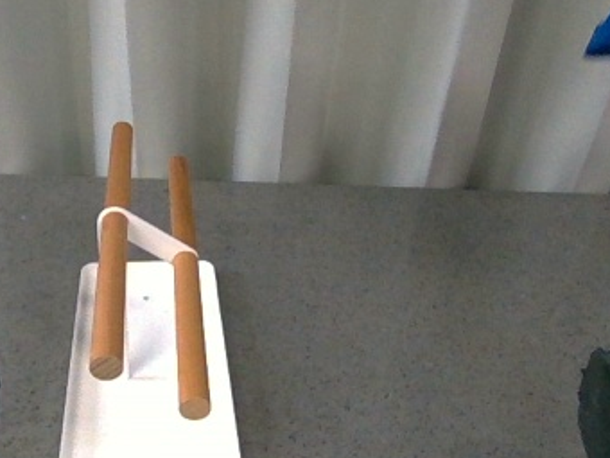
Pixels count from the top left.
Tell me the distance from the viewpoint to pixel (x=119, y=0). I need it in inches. 24.4 in
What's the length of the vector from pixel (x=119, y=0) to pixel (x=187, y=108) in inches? 5.2 in
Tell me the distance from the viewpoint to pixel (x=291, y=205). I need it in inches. 28.0 in
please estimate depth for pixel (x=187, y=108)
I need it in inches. 28.1 in
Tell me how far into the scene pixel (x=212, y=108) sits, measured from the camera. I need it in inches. 28.6 in
